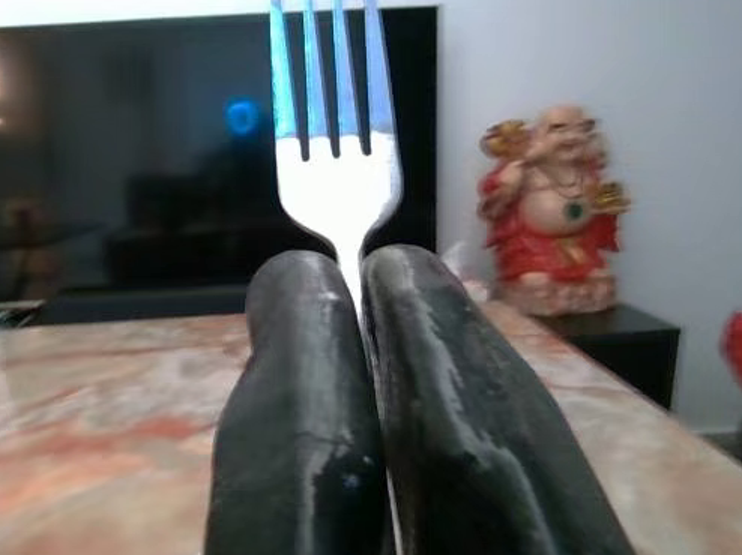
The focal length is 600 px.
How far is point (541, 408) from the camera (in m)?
0.072
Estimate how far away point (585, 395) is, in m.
0.542
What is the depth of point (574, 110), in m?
1.304
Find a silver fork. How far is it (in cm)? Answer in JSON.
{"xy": [343, 197], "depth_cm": 10.9}
